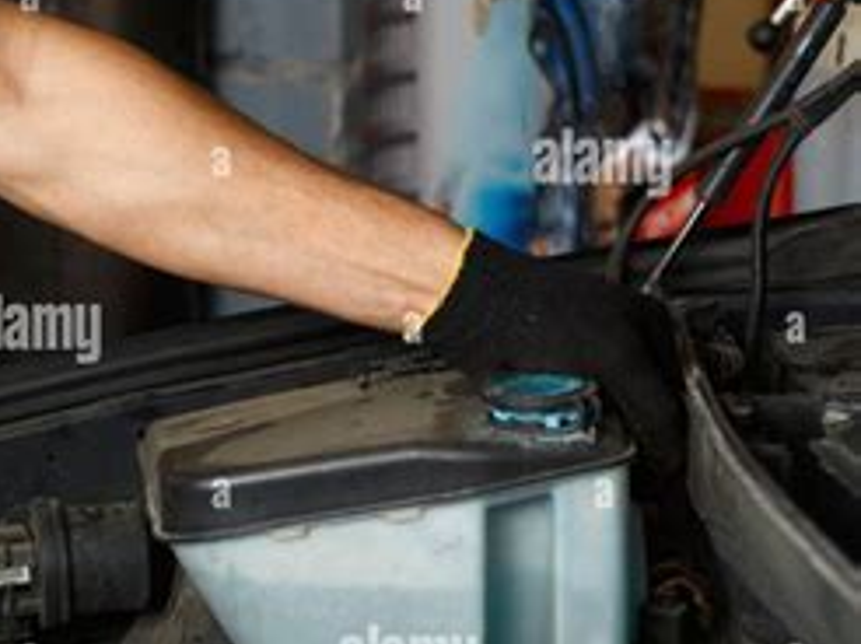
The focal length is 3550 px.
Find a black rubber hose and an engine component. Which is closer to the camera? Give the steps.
Black rubber hose: pixel (764, 253), depth: about 182.6 cm
Engine component: pixel (432, 600), depth: about 157.1 cm
Compare the depths: 157.1 < 182.6
Closer: engine component
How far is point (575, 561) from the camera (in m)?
1.58
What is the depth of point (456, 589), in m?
1.57
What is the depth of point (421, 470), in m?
1.57
